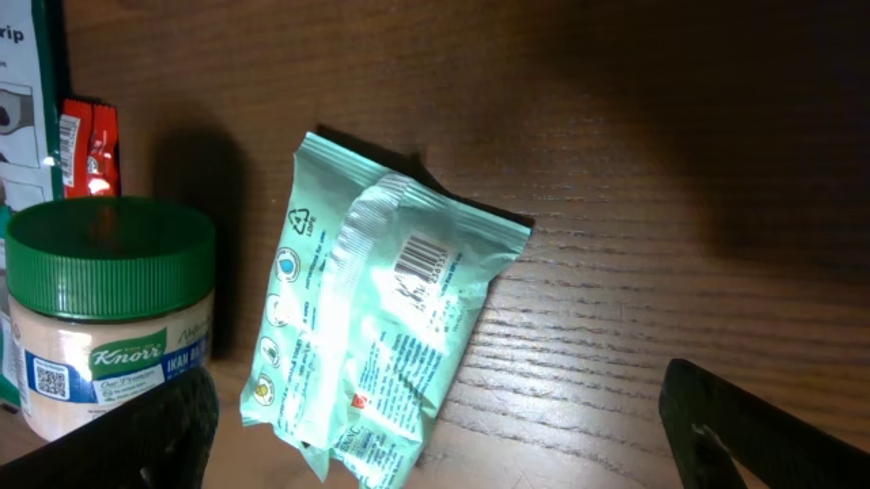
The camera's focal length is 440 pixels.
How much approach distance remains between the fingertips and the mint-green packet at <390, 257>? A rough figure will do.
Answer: 2 in
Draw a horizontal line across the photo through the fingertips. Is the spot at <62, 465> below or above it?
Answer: below
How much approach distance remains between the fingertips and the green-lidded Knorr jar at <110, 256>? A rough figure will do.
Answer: 2 in
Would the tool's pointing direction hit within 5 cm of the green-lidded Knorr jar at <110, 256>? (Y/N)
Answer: N
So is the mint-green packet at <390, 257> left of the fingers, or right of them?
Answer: left
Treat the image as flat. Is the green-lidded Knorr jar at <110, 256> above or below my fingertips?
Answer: above
